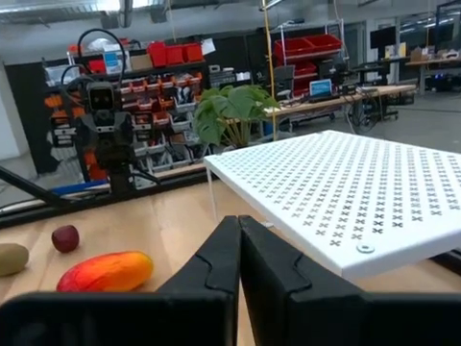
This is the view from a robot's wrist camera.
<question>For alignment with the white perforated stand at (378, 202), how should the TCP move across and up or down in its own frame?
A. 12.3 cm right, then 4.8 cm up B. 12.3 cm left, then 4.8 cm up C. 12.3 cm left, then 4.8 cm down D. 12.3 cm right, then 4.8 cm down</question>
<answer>D</answer>
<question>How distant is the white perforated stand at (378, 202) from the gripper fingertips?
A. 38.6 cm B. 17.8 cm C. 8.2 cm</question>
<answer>B</answer>
